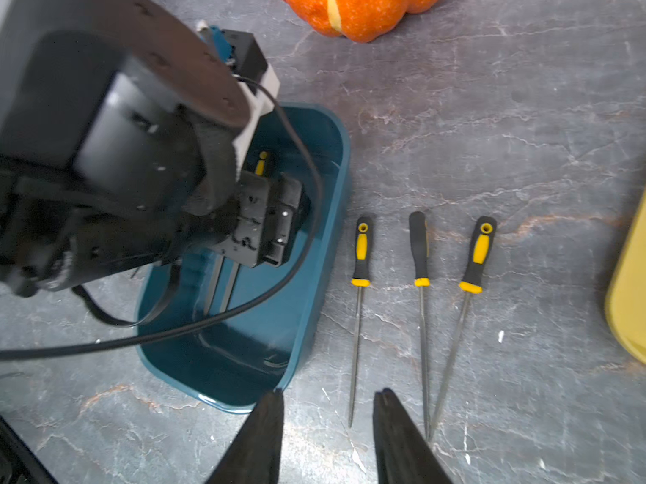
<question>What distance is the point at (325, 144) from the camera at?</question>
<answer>0.289 m</answer>
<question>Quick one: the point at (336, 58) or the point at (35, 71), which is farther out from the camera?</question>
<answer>the point at (336, 58)</answer>
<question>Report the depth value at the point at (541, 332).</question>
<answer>0.218 m</answer>
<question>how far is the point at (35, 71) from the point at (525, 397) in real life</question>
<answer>0.308 m</answer>
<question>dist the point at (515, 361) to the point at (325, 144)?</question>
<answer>0.243 m</answer>
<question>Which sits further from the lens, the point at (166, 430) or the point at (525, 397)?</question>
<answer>the point at (166, 430)</answer>
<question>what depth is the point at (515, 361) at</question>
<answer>0.218 m</answer>
